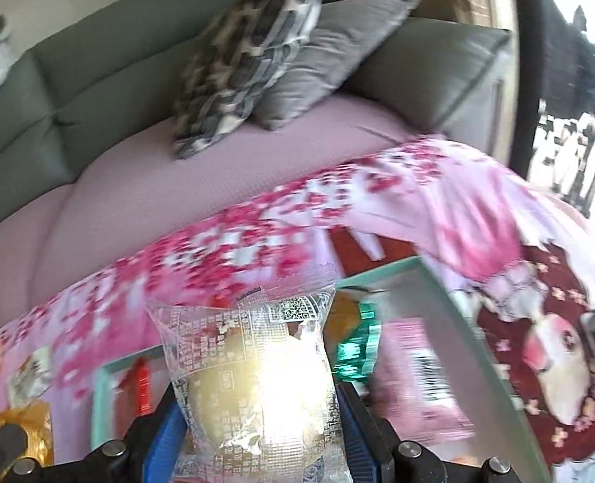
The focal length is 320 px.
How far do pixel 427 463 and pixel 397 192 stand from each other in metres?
0.332

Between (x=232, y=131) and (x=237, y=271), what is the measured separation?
1.039 feet

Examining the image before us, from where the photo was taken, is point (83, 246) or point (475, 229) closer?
point (475, 229)

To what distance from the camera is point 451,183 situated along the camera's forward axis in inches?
14.23

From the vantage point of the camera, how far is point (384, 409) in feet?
0.518

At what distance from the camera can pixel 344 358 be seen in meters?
0.173

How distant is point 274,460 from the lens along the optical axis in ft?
0.290

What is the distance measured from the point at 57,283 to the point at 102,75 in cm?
72.1

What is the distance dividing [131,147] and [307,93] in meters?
0.445

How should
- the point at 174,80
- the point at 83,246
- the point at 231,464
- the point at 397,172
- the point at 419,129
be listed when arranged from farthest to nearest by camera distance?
the point at 174,80 > the point at 419,129 > the point at 83,246 > the point at 397,172 > the point at 231,464

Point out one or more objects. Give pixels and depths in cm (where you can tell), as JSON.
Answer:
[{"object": "clear bun packet", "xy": [252, 404]}, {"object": "teal tray", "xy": [444, 300], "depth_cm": 22.8}]

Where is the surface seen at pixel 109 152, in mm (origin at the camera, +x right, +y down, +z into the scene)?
(-505, -273, 756)

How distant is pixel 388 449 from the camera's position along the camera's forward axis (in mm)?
70

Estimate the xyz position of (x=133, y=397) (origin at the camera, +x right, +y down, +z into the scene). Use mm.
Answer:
(-123, 114, 196)

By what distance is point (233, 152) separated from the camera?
1.611 ft

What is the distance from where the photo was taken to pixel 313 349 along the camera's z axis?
109 millimetres

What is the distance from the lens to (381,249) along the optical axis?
0.307 m

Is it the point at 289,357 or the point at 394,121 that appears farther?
the point at 394,121
